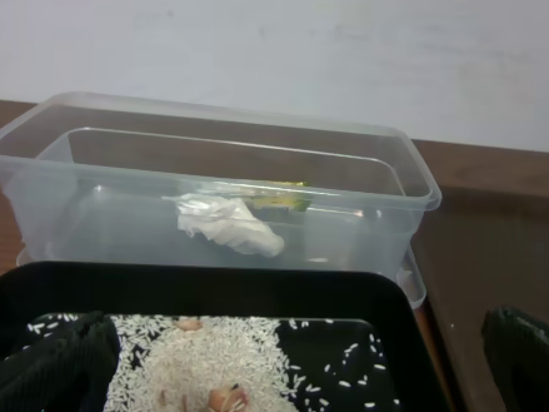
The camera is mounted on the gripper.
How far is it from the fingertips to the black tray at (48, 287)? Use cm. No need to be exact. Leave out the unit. 25
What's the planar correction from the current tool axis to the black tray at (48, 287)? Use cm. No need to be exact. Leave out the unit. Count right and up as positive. (-17, -11)
